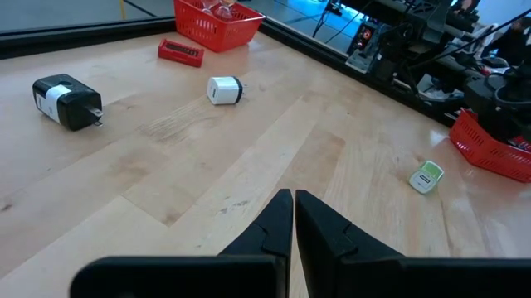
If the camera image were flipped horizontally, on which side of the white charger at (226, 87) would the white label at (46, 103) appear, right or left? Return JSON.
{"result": "right"}
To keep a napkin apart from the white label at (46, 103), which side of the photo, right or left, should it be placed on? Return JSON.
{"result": "right"}
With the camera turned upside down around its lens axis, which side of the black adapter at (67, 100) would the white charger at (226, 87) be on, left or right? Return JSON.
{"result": "left"}
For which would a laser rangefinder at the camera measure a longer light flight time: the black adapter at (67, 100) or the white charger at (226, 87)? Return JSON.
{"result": "the white charger"}
